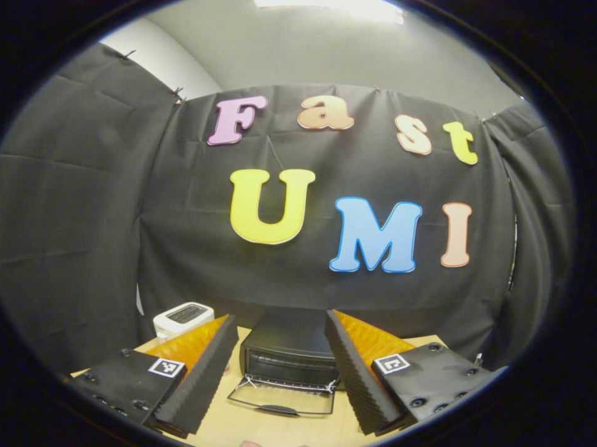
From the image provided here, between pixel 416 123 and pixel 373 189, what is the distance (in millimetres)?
490

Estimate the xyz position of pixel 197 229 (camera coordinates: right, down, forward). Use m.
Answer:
(-0.453, 0.029, 0.814)

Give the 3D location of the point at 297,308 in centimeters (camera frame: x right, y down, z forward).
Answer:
(0.4, 39.9, 75.3)

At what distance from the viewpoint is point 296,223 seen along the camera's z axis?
75.6 centimetres

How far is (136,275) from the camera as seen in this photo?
783mm

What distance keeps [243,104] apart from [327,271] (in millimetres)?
988

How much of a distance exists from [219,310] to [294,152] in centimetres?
88.1

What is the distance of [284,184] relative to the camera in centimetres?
79.2

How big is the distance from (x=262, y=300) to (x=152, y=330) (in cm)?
87.9

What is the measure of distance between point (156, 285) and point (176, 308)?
17.09 inches

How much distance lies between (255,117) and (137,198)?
0.783m

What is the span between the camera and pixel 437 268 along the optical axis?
697 mm

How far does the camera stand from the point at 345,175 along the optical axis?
30.26 inches

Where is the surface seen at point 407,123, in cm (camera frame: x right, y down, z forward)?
(53.7, -54.2, 73.7)

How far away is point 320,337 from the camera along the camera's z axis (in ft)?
1.552

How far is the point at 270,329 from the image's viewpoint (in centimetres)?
50.3

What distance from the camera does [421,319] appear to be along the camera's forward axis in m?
0.684

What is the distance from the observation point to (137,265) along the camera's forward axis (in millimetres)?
819
